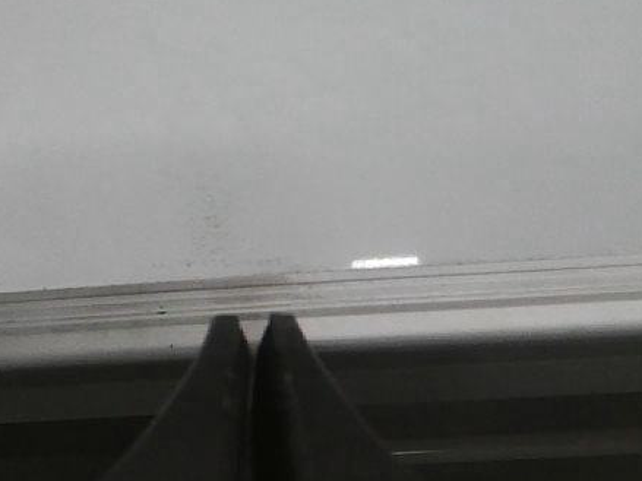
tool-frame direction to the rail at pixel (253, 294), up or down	down
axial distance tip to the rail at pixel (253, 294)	2.7 in
